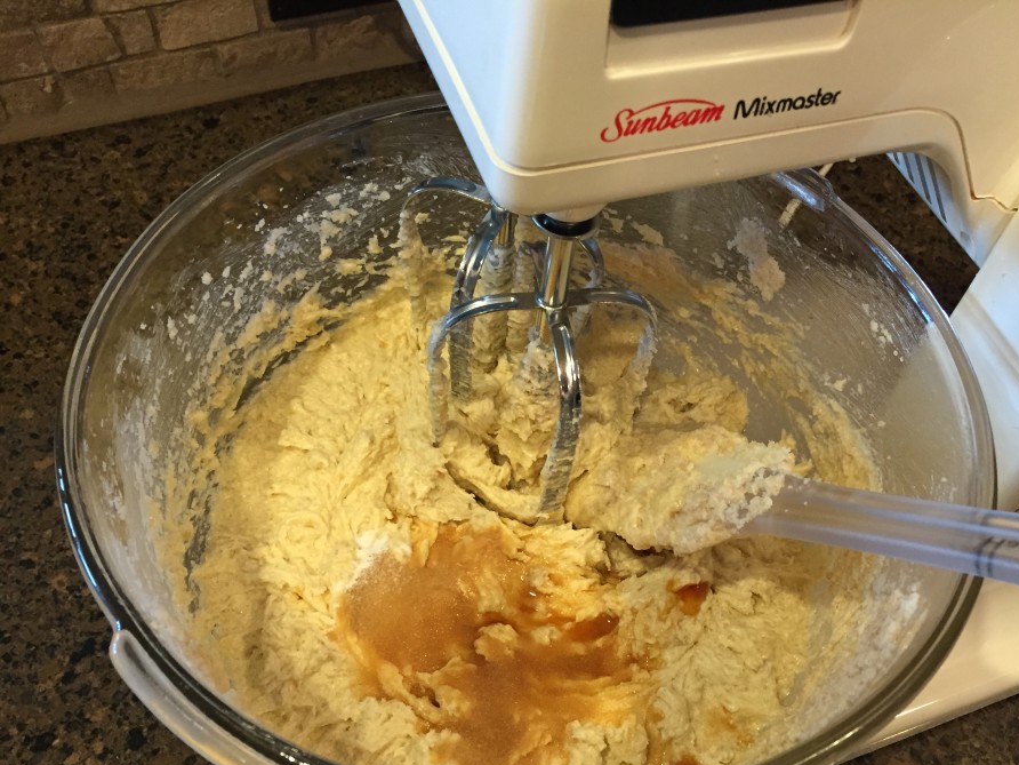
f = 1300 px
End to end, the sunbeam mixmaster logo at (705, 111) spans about 5.2 cm.
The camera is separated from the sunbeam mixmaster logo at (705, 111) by 28.7 cm.
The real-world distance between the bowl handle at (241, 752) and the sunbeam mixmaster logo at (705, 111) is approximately 18.7 cm.
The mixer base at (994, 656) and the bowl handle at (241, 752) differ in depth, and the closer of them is the bowl handle.
